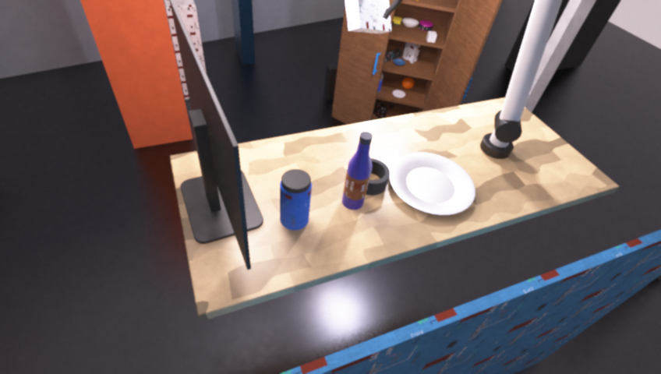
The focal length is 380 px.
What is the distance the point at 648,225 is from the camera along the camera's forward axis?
2.298 meters

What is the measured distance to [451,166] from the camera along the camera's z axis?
1162mm

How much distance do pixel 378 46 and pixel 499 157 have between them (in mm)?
1243

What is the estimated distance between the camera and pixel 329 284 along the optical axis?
5.981ft

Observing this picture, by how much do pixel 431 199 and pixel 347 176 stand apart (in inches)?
10.72

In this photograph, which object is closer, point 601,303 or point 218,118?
point 218,118

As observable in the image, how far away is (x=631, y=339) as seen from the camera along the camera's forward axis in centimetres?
178.0

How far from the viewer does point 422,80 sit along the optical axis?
269.2cm

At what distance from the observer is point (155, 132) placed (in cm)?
230.3

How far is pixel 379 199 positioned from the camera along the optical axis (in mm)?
1058

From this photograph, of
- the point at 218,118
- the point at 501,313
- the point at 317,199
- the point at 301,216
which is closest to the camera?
the point at 218,118

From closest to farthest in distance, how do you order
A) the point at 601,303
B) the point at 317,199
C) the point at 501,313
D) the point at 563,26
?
the point at 501,313
the point at 317,199
the point at 601,303
the point at 563,26

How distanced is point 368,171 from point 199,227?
16.97 inches

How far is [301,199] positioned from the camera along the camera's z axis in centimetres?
87.1

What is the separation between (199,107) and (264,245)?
0.351m

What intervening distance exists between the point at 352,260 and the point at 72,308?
4.583ft

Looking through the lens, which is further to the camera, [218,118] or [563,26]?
[563,26]

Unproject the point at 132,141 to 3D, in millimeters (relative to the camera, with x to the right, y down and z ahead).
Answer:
(-1179, -272, 2287)

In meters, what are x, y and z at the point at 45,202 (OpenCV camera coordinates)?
(-1.480, 0.083, 1.990)

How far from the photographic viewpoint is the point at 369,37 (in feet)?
7.231

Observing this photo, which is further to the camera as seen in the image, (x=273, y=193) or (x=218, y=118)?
(x=273, y=193)

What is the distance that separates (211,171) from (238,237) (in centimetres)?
18.2

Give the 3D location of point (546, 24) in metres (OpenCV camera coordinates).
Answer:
(0.532, -0.401, 0.945)
